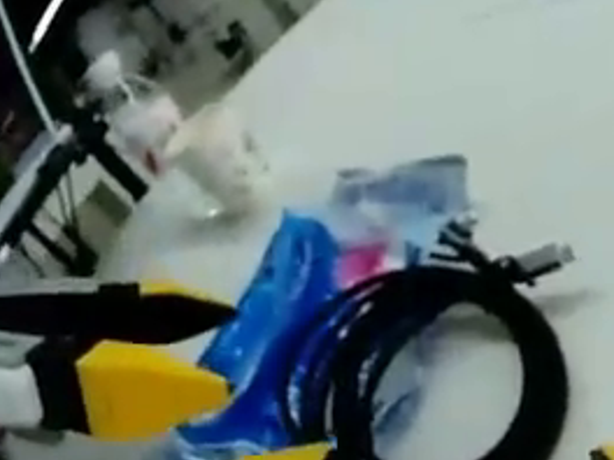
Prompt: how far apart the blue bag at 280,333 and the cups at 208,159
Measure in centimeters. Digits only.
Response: 19.1

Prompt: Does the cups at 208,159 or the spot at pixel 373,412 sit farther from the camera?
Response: cups at 208,159

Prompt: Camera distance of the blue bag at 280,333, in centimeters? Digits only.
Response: 22.5

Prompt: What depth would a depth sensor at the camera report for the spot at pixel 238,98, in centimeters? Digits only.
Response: 72.4

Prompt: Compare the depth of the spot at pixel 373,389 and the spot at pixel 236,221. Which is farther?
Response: spot at pixel 236,221

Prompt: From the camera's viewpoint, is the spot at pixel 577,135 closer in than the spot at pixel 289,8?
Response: yes

